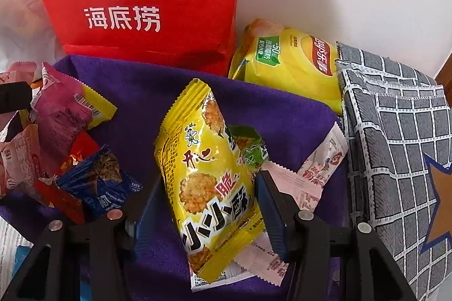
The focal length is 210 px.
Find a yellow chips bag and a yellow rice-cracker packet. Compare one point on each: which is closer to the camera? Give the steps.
Yellow chips bag: pixel (274, 55), depth ≈ 21.3 cm
Yellow rice-cracker packet: pixel (208, 177), depth ≈ 8.9 cm
Compare the depths: 8.9 < 21.3
Closer: yellow rice-cracker packet
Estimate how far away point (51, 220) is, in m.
0.140
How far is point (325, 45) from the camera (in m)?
0.235
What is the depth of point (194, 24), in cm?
16.9
